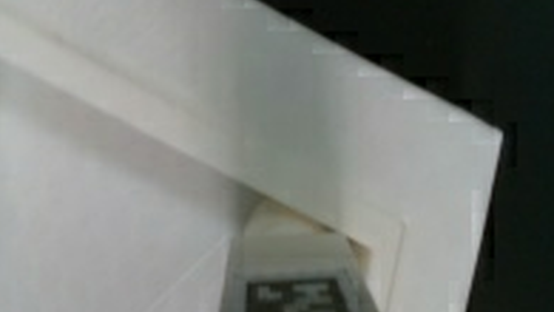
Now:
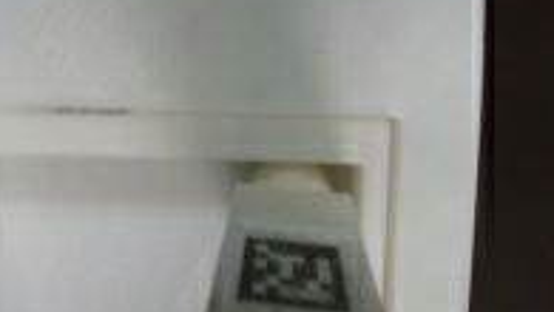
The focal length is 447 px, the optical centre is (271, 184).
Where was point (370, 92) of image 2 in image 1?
[389, 188]
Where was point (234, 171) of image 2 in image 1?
[238, 194]
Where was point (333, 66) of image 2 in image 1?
[358, 147]
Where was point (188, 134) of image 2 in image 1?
[209, 141]
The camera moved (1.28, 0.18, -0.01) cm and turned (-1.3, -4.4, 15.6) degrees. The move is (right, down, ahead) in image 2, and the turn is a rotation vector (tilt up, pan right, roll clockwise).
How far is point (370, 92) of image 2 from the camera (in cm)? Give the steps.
In image 1: (389, 188)
Lens distortion: small, but non-square pixels can throw off triangulation
Estimated depth ≈ 11.4 cm
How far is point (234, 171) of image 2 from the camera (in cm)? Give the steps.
In image 1: (238, 194)
Lens distortion: small
Corrected for the turn = (238, 194) rotated by (1.3, 4.4, -15.6) degrees = (274, 188)
Parallax in x = 274 − 234 = 40 px
Pixels from centre = 274 − 271 = 3 px
Depth = (focal length × move right − pixels from centre × move ahead) / parallax = (447 × 1.28 − 3 × (-0.01)) / 40 = (572.16 − (-0.03)) / 40 = 572.19 / 40 = 14.3 cm
